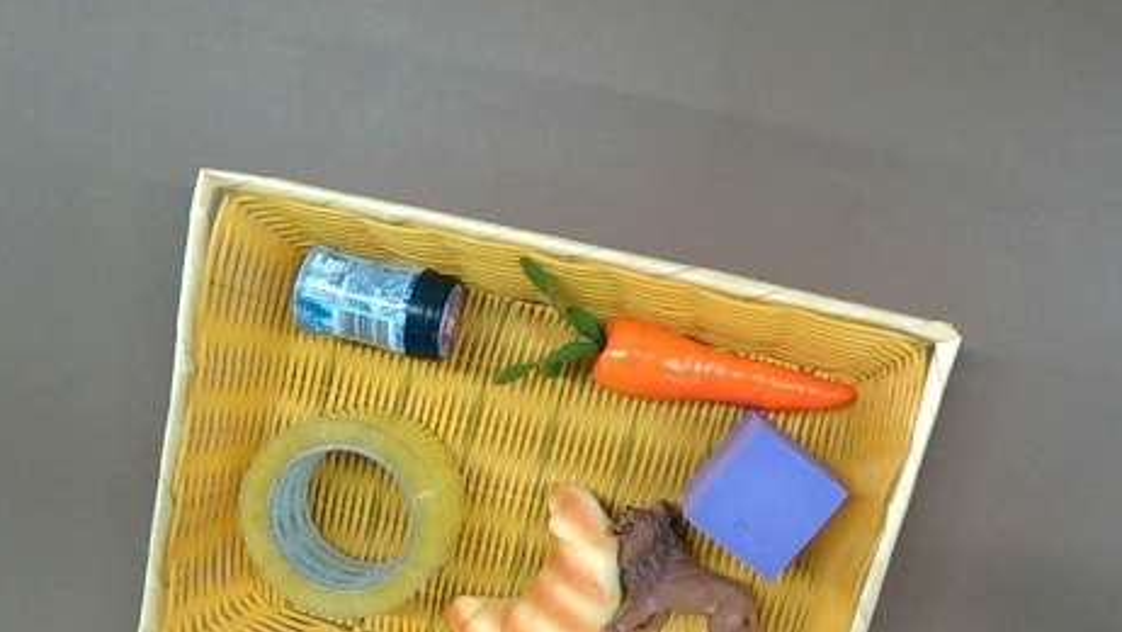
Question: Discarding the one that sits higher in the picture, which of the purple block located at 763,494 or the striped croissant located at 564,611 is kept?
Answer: the striped croissant

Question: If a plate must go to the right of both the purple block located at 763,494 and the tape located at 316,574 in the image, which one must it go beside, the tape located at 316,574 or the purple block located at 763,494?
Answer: the purple block

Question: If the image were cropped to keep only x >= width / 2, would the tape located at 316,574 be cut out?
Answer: yes

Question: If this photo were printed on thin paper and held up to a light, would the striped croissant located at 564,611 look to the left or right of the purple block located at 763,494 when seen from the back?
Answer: right

